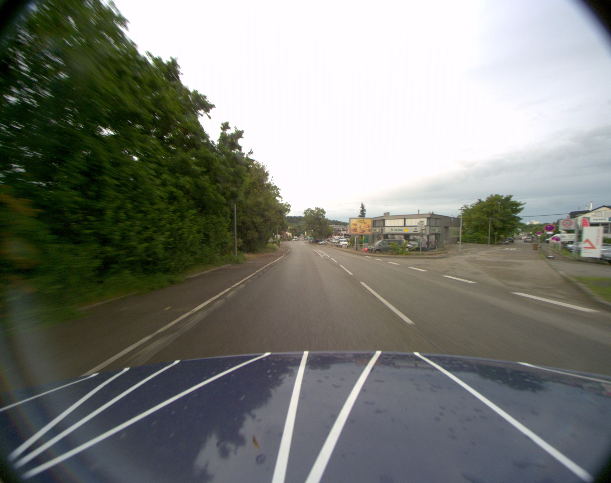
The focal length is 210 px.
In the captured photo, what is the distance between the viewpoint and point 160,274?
7.58 meters

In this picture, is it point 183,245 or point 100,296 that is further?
point 183,245

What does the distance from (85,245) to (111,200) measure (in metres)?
1.32

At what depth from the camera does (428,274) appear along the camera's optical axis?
967 centimetres

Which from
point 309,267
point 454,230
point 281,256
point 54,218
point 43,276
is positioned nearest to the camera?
point 43,276

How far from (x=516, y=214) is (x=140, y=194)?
7176cm

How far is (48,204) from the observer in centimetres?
426

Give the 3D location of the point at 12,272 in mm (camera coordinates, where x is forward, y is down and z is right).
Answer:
(3504, 459, -4811)

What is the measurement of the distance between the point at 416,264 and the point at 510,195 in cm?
5765

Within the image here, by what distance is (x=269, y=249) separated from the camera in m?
30.4

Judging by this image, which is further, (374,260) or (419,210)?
(419,210)

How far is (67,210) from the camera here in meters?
4.66

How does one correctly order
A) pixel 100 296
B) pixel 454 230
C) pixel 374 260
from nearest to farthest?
pixel 100 296, pixel 374 260, pixel 454 230

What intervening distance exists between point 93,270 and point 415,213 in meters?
40.3

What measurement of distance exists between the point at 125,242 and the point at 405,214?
3979 cm

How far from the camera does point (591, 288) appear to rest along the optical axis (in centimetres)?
631

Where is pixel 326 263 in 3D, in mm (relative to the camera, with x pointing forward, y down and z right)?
(14697, 1350, 1366)

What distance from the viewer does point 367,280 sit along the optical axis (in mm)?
8364

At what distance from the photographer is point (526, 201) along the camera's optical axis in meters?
50.2

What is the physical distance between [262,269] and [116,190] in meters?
7.38

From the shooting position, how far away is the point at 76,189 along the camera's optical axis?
5.12 metres

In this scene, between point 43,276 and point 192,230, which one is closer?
point 43,276

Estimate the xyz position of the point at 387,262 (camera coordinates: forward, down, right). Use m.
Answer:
(14.88, 1.26, 5.60)
